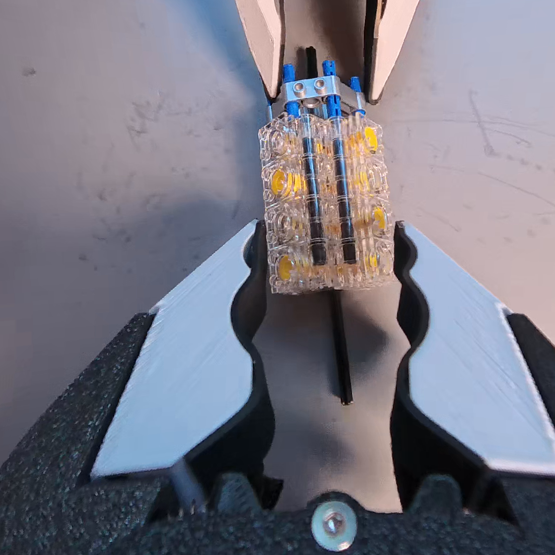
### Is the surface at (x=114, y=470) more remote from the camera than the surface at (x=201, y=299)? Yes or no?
no

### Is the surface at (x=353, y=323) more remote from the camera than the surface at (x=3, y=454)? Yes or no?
no

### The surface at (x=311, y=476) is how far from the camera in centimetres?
~15.7cm

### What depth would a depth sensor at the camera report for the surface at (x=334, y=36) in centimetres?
~17.9cm

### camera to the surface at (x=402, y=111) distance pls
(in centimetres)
~16.7cm

